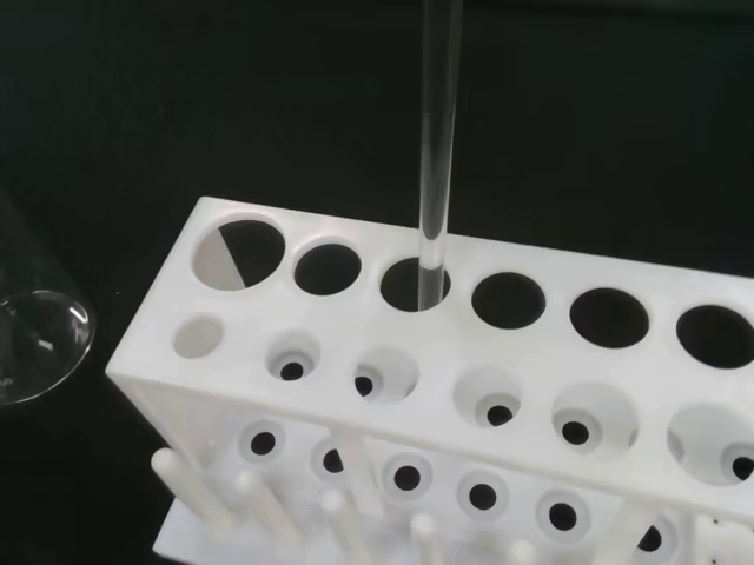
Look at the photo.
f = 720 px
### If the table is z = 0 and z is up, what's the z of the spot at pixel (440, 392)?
Its height is 8.9 centimeters.

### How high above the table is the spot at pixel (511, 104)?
Its height is 0.0 centimeters.

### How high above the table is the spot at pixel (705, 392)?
It's 9.0 centimeters up.

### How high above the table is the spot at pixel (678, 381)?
It's 9.0 centimeters up.

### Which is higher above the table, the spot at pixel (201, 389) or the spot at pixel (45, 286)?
The spot at pixel (201, 389) is higher.

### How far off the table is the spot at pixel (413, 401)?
It's 8.9 centimeters up.

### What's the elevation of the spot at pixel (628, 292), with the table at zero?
Its height is 8.9 centimeters.

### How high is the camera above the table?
The camera is at 26.7 centimeters.

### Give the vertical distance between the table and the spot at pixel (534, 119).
Its height is 0.0 centimeters.

